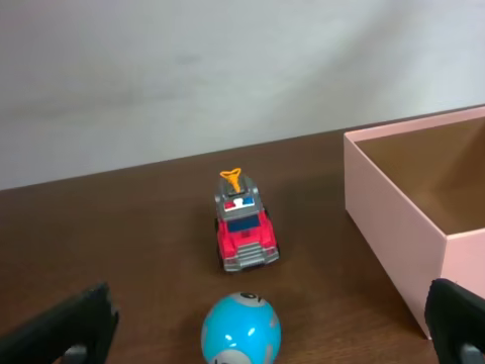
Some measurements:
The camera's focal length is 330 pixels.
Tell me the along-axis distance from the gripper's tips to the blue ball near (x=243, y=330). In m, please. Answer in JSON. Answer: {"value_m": 0.088}
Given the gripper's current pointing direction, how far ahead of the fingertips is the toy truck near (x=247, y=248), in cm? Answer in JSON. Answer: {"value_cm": 19.4}
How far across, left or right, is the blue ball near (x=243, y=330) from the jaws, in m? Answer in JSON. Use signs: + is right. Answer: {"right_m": -0.020}
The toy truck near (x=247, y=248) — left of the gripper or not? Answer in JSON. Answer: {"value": true}
